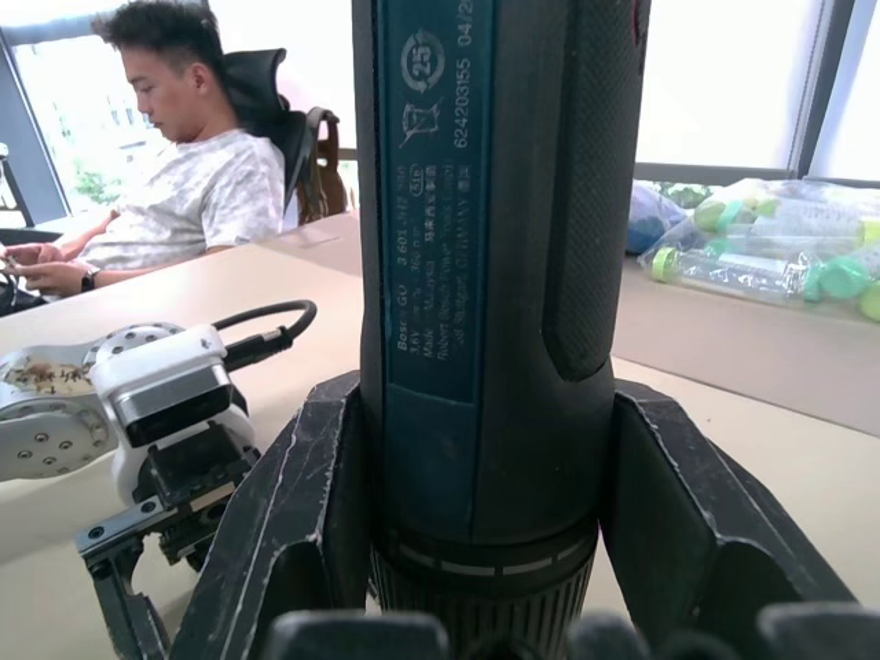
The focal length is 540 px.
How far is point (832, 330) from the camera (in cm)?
42.7
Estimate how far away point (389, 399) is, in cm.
7.1
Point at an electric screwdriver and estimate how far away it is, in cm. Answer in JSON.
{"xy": [499, 106], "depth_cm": 5.8}
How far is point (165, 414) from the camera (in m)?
0.202
